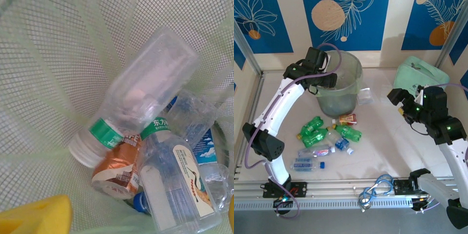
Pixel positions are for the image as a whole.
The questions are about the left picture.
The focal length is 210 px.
<question>Am I right that the white-capped bottle near (141, 85) is wider than 13 centimetres?</question>
<answer>No</answer>
<question>Could you tell me how long the white-capped bottle near (141, 85) is in the real world (cm)? Use a full sentence.</question>
<answer>From one end to the other, the white-capped bottle near (141, 85) is roughly 16.9 centimetres.</answer>
<question>What's the distance between the white-capped bottle near (141, 85) and the brown-labelled bottle near (115, 172) (cm)? Use a full sentence.</question>
<answer>The estimated distance from the brown-labelled bottle near (115, 172) to the white-capped bottle near (141, 85) is 9.4 centimetres.</answer>
